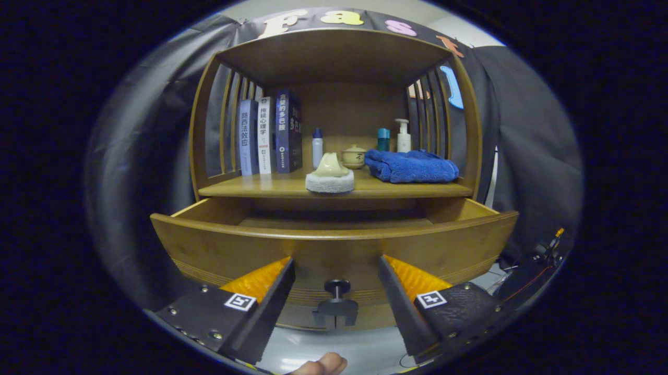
### Estimate the distance from the camera to the white pump bottle at (402, 136). I need it in centimeters.
The white pump bottle at (402, 136) sits about 48.9 cm away.

### Estimate the distance from the camera to the dark knob at (337, 286). I need it in centimeters.
The dark knob at (337, 286) sits about 14.2 cm away.

### Estimate the distance from the camera to the drawer at (334, 245). I need it in centimeters.
The drawer at (334, 245) sits about 14.0 cm away.

### Estimate the distance from the camera to the folded blue towel at (412, 166). I need it in centimeters.
The folded blue towel at (412, 166) sits about 29.4 cm away.

### Estimate the distance from the camera to the small cream lidded jar at (354, 156). I need it in centimeters.
The small cream lidded jar at (354, 156) sits about 48.4 cm away.

